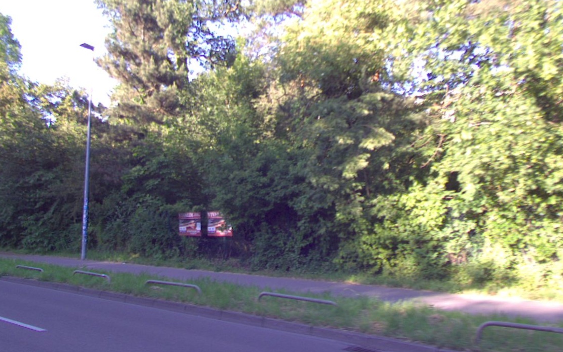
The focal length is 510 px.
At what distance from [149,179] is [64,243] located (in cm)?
479

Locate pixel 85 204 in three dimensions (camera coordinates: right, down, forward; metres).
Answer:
(-8.49, 1.19, 21.32)

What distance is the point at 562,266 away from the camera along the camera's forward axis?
1113cm

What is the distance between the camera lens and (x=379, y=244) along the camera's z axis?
517 inches

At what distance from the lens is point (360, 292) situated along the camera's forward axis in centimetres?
1148

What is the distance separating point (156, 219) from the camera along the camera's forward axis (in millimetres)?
19237

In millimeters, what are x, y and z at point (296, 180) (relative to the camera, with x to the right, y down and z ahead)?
(432, 142, 14986)

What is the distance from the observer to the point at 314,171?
43.4 ft

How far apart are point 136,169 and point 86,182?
2.59m

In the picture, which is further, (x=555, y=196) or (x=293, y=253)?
(x=293, y=253)

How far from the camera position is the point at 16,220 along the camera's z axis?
2237 centimetres

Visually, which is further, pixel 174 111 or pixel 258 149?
pixel 174 111

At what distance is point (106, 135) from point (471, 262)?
14.9 meters

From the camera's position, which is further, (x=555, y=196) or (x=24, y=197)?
(x=24, y=197)

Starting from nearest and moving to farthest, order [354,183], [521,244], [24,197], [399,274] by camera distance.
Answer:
[521,244], [399,274], [354,183], [24,197]

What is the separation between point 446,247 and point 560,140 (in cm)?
356

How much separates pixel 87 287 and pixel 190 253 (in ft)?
20.7

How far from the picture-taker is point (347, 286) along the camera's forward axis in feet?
40.9

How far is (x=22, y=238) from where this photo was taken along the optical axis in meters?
24.5

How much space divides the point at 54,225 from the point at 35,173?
11.5 ft

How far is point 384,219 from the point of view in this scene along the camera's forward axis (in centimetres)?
1366

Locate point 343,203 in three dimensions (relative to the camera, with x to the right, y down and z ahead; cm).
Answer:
(160, 71, 1336)

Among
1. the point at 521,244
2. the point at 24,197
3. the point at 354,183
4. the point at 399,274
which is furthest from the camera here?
the point at 24,197
